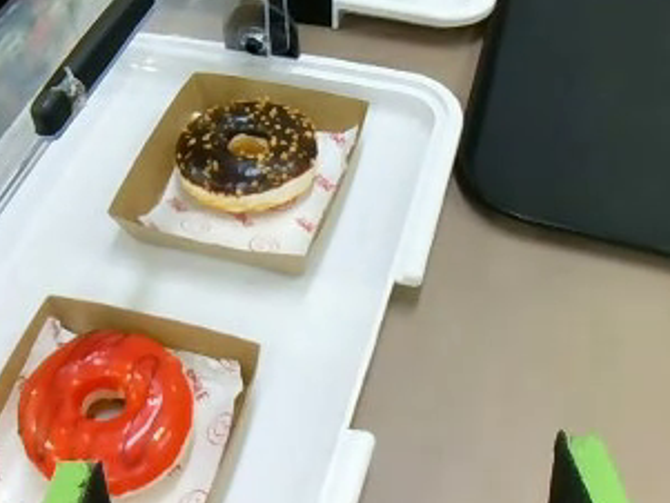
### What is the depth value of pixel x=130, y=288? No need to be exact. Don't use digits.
four hundred seventy-nine millimetres

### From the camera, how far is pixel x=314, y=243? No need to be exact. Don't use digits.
four hundred eighty-eight millimetres

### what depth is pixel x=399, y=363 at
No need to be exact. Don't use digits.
four hundred fifty-three millimetres

